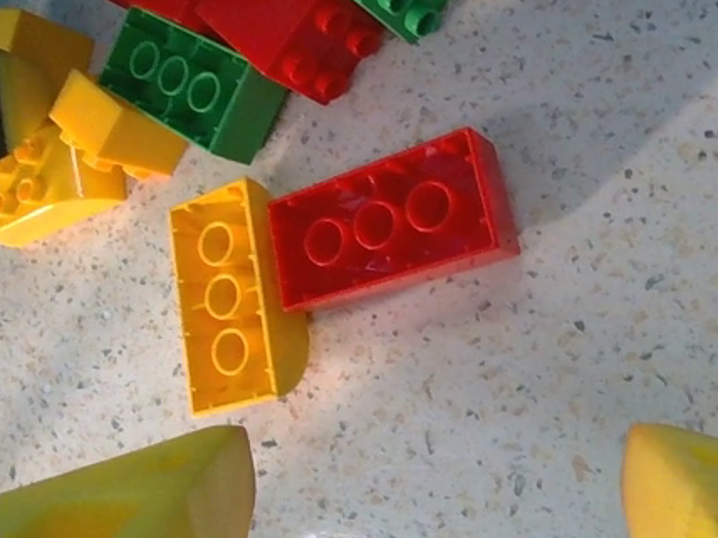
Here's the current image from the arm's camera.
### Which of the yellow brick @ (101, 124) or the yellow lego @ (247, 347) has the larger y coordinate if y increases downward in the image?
the yellow lego

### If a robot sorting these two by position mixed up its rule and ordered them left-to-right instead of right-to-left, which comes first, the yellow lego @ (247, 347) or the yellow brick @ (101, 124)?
the yellow brick

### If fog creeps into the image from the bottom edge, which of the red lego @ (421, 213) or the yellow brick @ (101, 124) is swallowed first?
the red lego

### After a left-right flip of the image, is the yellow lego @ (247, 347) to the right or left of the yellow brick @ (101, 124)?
left

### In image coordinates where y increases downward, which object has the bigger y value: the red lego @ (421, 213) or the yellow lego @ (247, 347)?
the yellow lego

